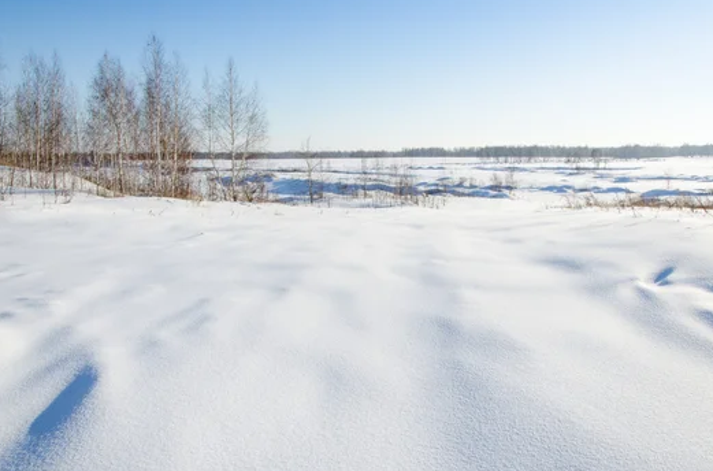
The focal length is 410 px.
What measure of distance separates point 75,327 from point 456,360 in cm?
190

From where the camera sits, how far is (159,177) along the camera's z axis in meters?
18.8

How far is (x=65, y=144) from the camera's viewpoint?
77.9ft

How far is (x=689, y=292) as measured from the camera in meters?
2.25

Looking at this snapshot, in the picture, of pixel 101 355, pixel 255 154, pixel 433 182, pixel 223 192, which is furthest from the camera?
pixel 433 182

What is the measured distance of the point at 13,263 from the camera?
333cm

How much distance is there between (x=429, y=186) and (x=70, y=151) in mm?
23160

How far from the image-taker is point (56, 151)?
23.8 m

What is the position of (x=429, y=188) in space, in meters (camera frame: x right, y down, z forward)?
(5.32, -3.46, 30.35)

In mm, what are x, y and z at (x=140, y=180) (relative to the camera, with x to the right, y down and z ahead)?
(-11658, -2991, 22529)

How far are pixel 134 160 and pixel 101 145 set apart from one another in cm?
318

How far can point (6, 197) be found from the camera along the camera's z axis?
7.35m

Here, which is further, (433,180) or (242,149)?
(433,180)

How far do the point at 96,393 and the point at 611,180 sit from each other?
126 ft

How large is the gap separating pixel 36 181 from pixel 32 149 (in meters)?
9.14

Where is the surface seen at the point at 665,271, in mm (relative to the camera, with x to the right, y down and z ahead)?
(1976, 231, 2624)

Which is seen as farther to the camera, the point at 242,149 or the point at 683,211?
the point at 242,149

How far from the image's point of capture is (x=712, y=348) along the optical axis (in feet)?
5.65

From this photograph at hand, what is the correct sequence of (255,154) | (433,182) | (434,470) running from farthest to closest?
(433,182) > (255,154) > (434,470)

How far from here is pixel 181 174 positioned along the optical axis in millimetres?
20650

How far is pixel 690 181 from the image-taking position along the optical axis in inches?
1215

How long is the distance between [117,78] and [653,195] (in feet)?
94.6

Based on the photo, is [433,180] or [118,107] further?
[433,180]
